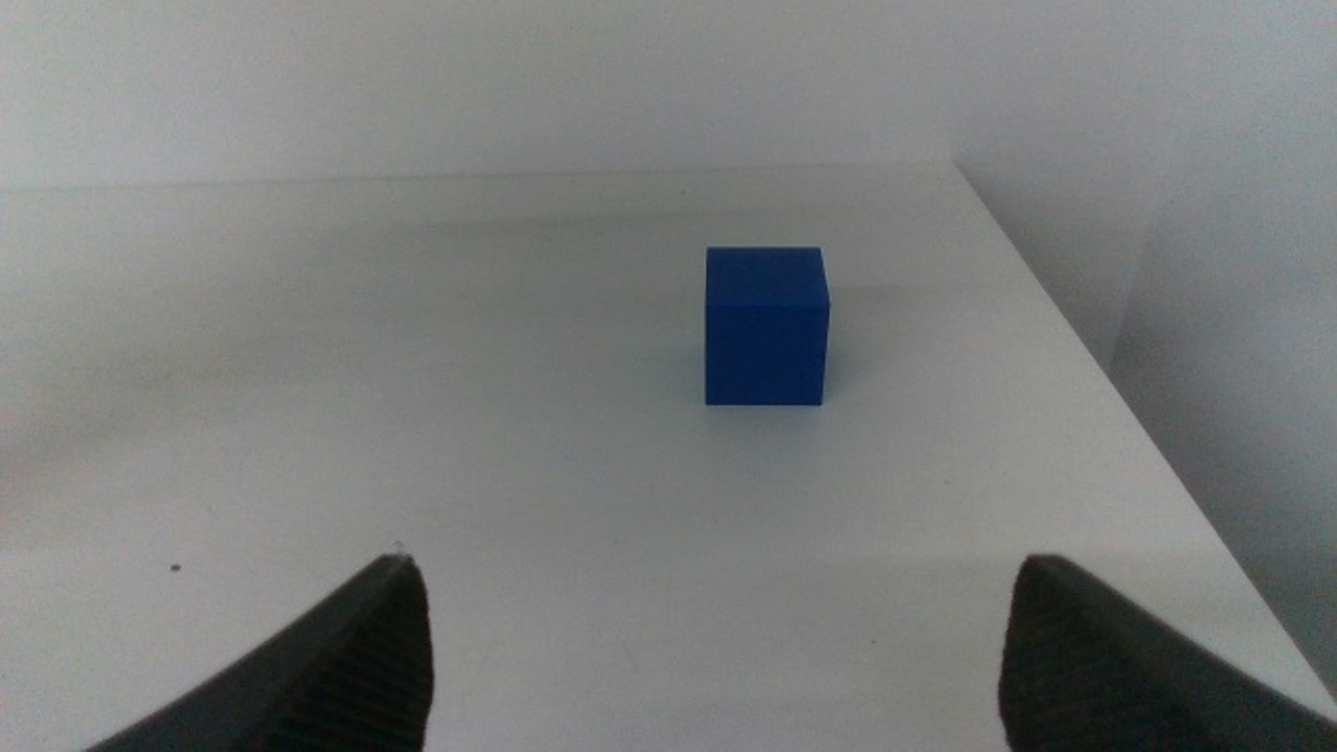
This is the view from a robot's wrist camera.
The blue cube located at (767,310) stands 5.0 cm high.
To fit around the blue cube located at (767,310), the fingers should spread 4.7 cm.
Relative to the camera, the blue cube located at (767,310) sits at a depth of 36.5 cm.
